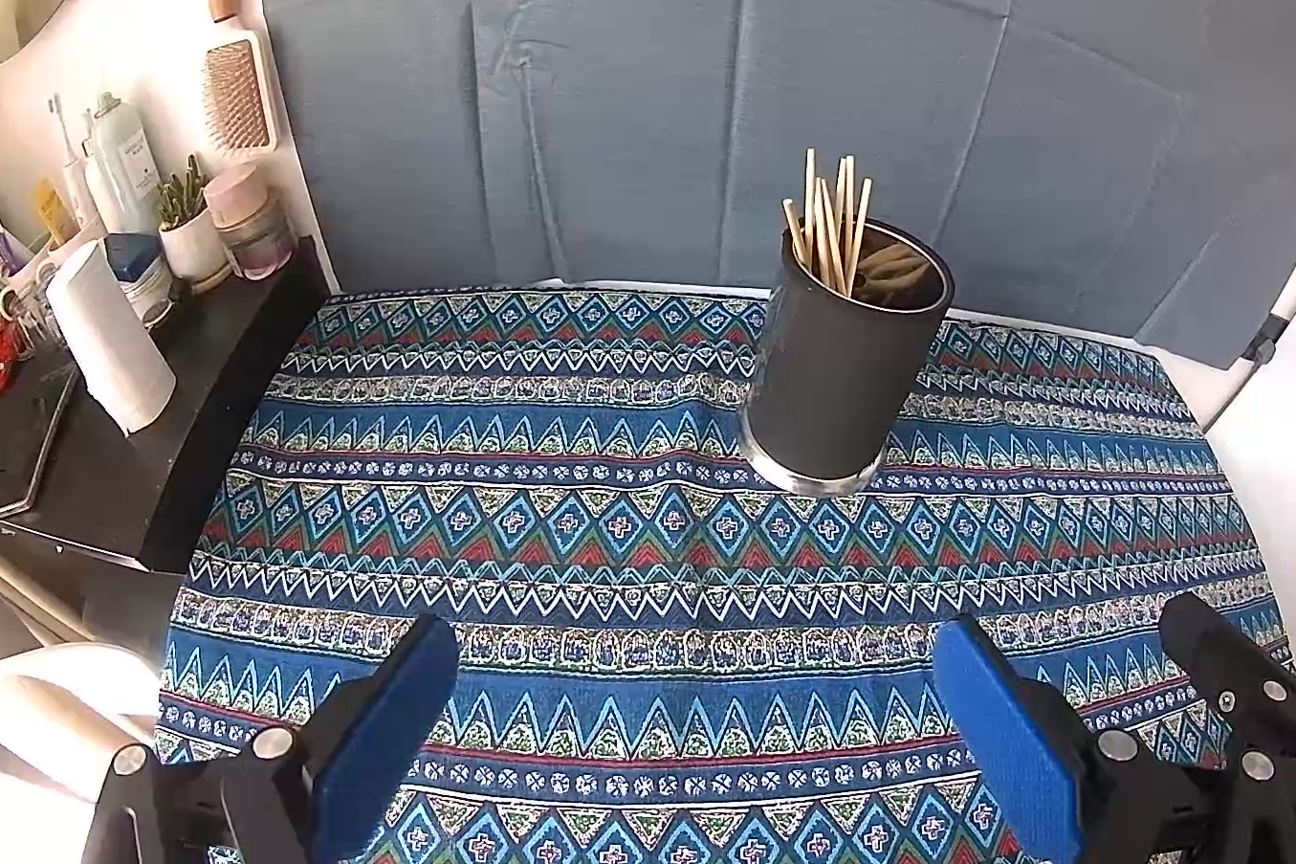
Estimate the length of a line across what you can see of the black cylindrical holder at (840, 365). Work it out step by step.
True size: about 10.1 cm
Edge pixels: (760, 338), (915, 377)
Size in pixels = sqrt((915 - 760)^2 + (377 - 338)^2) = 160 px
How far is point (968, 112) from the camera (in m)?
0.39
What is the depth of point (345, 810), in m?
0.06
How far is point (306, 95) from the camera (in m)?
0.35
